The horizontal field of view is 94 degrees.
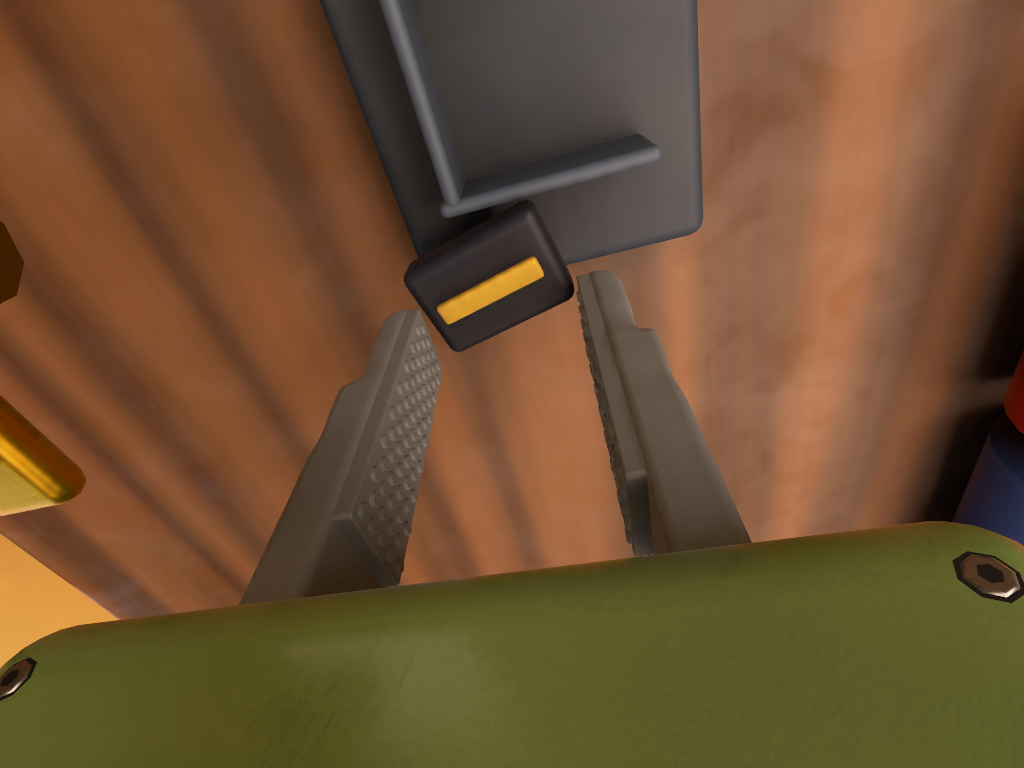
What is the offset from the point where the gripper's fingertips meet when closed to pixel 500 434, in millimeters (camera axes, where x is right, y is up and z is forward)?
(-3, -46, 72)

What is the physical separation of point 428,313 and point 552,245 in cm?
3.8

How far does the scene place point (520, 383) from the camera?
200 millimetres

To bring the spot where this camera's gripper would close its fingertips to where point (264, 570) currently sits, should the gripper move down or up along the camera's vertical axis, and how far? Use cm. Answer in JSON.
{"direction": "down", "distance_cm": 5.1}

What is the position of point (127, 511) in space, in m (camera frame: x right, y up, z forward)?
(-0.198, -0.066, 0.247)

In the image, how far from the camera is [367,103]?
12.6cm

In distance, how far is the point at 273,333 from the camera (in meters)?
0.186

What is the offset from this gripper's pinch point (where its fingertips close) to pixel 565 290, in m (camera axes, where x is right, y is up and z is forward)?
(0.016, 0.002, -0.017)

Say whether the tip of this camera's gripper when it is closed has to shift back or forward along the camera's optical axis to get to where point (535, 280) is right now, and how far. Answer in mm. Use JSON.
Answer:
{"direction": "back", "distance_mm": 21}

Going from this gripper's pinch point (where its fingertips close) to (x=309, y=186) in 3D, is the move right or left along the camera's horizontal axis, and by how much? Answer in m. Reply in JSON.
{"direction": "left", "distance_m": 0.064}

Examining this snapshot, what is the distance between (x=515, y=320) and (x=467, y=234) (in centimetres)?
2.6

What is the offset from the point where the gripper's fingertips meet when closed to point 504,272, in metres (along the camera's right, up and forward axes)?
(0.000, 0.005, -0.022)

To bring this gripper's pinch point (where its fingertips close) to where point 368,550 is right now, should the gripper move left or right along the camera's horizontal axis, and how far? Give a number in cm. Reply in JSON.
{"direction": "left", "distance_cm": 2.3}

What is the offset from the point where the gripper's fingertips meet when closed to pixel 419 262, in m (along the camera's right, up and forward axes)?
(-0.023, 0.009, -0.017)

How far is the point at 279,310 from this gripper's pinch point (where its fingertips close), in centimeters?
9.3

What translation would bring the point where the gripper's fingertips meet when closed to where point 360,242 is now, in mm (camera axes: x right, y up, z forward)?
(-51, 26, 21)

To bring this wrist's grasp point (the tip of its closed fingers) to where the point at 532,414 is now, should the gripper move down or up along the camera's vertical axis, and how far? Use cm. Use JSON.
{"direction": "down", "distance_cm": 3.7}

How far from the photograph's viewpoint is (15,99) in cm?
14.1

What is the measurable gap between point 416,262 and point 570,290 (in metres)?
0.042

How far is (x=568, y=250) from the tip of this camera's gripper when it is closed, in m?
0.027
